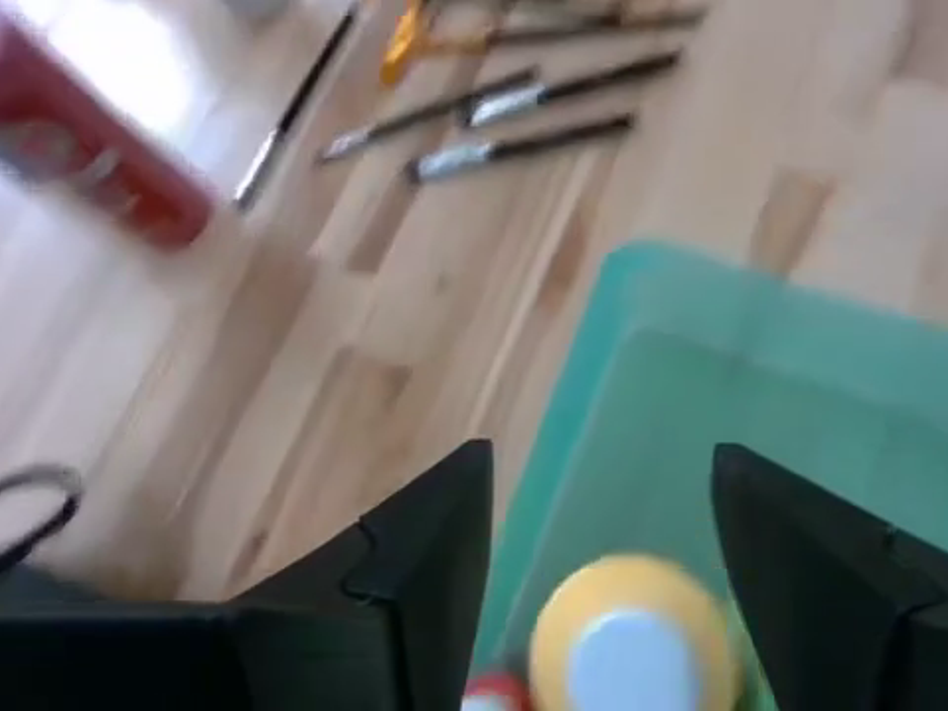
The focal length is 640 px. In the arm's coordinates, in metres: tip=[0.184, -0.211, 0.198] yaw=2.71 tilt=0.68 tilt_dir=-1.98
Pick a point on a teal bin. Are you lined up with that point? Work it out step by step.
Teal bin: pixel (939, 423)
Spot straight below the gripper: (573, 540)
Gap right in the image ≈ 0.168 m
Gap up in the image ≈ 0.049 m
Image right, in the arm's axes = (cos(yaw), sin(yaw)) = (cos(2.71), sin(2.71)) = (-0.908, 0.418)
Image up, in the arm's axes = (-sin(yaw), cos(yaw)) = (-0.418, -0.908)
Move = gap right · image right + gap up · image up = 0.168 · (-0.908, 0.418) + 0.049 · (-0.418, -0.908) = (-0.173, 0.026) m
Goal = tip + move = (0.184, -0.211) + (-0.173, 0.026) = (0.011, -0.185) m
Length of the move = √((-0.173)² + 0.026²) = 0.175 m
Lined up (within 0.02 m)? 0.175 ≥ 0.02, so no
